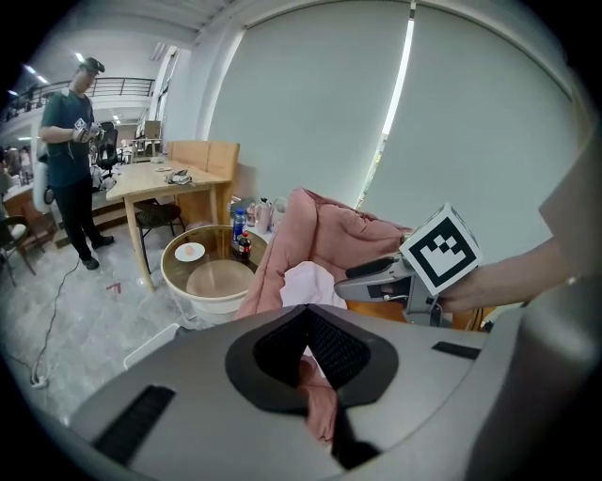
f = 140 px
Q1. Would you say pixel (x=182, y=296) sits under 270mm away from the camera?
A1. No.

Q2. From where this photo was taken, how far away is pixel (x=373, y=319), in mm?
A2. 76mm.

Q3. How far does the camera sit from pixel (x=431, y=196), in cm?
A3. 61.6cm.

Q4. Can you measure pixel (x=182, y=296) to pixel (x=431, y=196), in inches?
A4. 51.1in.

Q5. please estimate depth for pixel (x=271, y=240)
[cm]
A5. 44.2cm.

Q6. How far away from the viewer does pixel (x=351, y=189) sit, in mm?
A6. 864mm.

